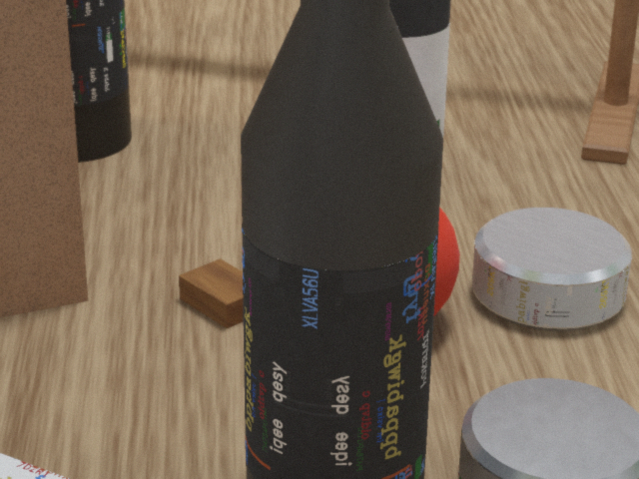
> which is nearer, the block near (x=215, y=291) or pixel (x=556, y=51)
The block near (x=215, y=291)
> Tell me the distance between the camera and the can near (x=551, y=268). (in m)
0.764 m
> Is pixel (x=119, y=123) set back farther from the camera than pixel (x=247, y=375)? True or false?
True
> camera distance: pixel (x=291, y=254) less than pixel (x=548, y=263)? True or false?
True
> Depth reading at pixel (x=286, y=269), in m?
0.534 m
